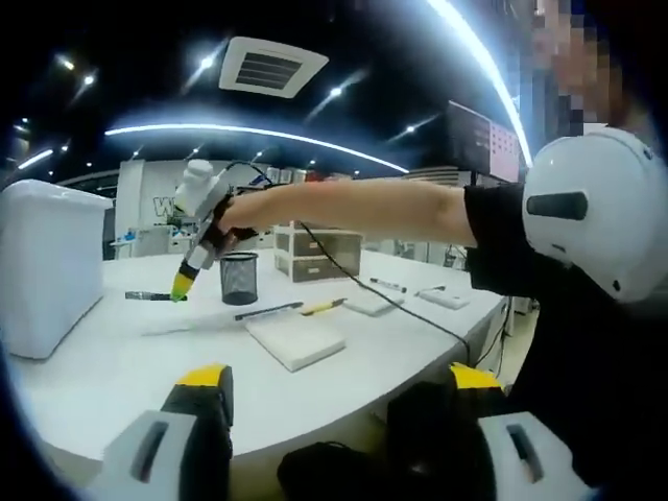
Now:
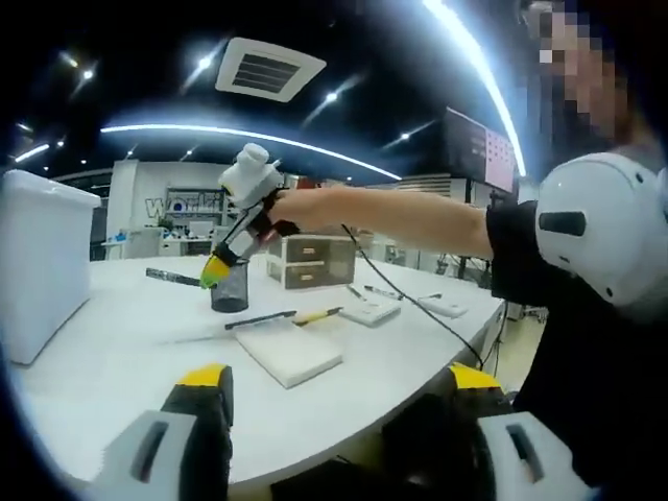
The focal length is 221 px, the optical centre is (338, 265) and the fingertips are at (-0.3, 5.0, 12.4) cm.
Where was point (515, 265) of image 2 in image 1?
[499, 255]
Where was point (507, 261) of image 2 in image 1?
[491, 250]
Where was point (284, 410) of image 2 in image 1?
[288, 391]
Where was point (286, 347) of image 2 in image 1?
[292, 335]
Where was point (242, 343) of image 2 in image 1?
[251, 332]
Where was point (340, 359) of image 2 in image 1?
[343, 345]
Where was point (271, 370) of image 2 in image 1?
[278, 355]
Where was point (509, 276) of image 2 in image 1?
[494, 266]
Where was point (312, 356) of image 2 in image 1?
[316, 343]
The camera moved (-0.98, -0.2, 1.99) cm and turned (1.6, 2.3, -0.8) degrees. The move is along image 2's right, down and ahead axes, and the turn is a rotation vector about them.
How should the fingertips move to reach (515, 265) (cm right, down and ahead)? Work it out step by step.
In image 1: (499, 255)
Lens distortion: too large to triangulate
Estimated depth ≈ 21.4 cm
Right of the camera ≈ 22.5 cm
Down from the camera ≈ 0.0 cm
Offset = (right, down, depth) − fingertips = (22.5, 0.0, 21.4) − (-0.3, 5.0, 12.4) = (22.8, -5.0, 9.0) cm
Would the fingertips close on that exact spot? no
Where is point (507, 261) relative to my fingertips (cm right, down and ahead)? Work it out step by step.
In image 1: (491, 250)
Lens distortion: too large to triangulate
Estimated depth ≈ 22.2 cm
Right of the camera ≈ 21.8 cm
Down from the camera ≈ -0.5 cm
Offset = (right, down, depth) − fingertips = (21.8, -0.5, 22.2) − (-0.3, 5.0, 12.4) = (22.1, -5.5, 9.8) cm
Would the fingertips close on that exact spot? no
